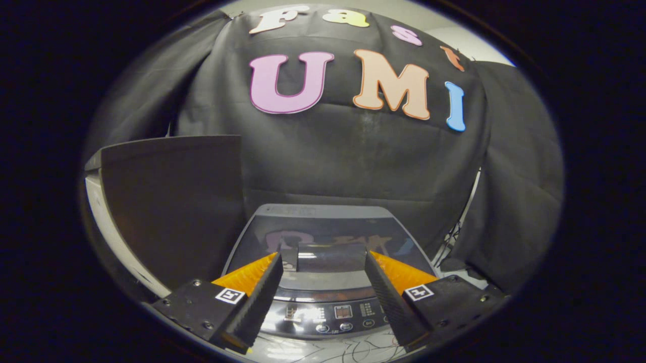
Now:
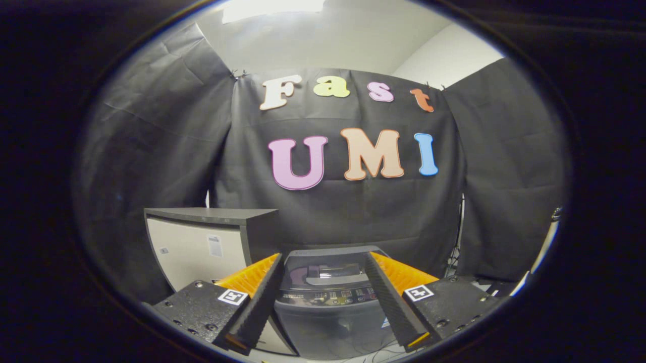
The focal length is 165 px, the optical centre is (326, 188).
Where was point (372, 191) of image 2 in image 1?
[386, 130]
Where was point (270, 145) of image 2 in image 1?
[253, 62]
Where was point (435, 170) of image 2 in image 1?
[462, 127]
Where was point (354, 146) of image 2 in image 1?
[370, 69]
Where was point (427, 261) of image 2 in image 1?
[431, 234]
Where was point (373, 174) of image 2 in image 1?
[392, 108]
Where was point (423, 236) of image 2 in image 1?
[435, 202]
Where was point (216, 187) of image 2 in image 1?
[179, 118]
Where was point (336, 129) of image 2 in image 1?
[347, 49]
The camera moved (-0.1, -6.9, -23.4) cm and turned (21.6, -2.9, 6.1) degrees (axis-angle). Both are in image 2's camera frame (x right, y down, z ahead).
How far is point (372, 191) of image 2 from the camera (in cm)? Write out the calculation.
Same point in image 1: (386, 130)
Lens distortion: too large to triangulate
Depth by eye ≈ 80.1 cm
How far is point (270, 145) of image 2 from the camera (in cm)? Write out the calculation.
Same point in image 1: (253, 62)
Lens distortion: too large to triangulate
Depth by eye ≈ 80.1 cm
